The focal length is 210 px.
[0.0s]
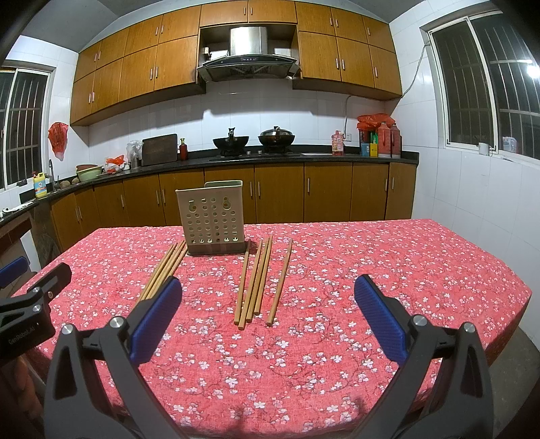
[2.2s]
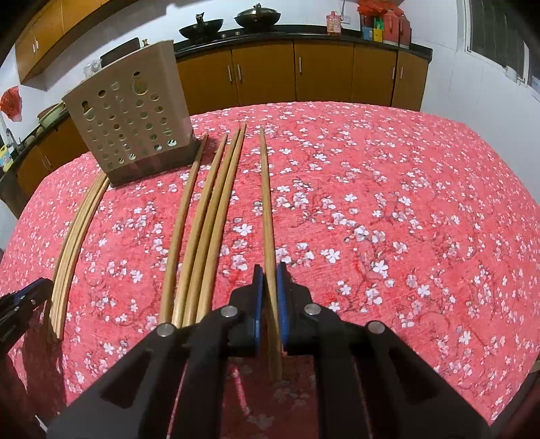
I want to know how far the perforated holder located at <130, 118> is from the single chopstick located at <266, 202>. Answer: about 0.17 metres
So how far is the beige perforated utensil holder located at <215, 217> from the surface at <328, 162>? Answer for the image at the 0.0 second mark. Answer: about 1.33 metres
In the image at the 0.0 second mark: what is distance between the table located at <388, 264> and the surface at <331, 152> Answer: about 1.90 metres
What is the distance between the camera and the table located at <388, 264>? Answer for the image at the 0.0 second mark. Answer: about 0.36 metres
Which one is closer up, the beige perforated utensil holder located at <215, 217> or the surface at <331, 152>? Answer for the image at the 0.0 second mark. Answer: the beige perforated utensil holder located at <215, 217>
